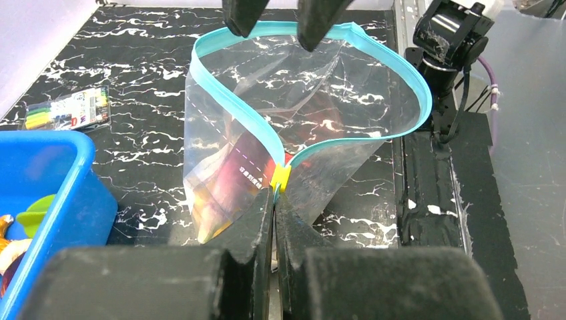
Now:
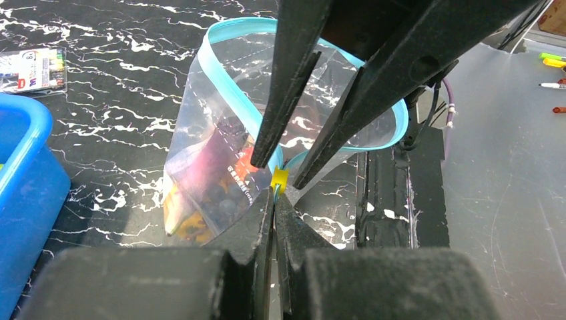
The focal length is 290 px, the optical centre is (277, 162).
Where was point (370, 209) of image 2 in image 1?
[411, 206]
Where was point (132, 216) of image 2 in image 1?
[173, 232]
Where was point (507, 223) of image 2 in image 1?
out of view
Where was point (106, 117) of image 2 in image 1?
[145, 142]
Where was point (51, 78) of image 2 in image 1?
[97, 113]
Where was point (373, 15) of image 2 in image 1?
moved
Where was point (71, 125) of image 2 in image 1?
[115, 153]
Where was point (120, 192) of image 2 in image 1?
[161, 210]
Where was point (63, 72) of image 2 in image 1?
[106, 107]
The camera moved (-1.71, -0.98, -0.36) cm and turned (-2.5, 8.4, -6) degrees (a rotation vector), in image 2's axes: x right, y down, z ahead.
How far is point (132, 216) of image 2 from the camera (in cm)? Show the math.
Match in image 1: (173, 232)
Lens distortion: small
Without the rotation = (173, 232) rotated by (2.5, -8.4, 6) degrees = (117, 209)
Disparity in x = 117 - 132 = -15 px
Pixels from centre = 117 - 277 = -160 px
Depth = (focal length * move right - pixels from centre * move ahead) / disparity = (290 * (-1.71) - (-160) * (-0.36)) / (-15) = (-495.9 - 57.6) / (-15) = -553.5 / (-15) = 36.9 cm
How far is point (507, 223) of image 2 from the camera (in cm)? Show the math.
Match in image 1: out of view, so can't triangulate
Estimated depth ~ 42.3 cm
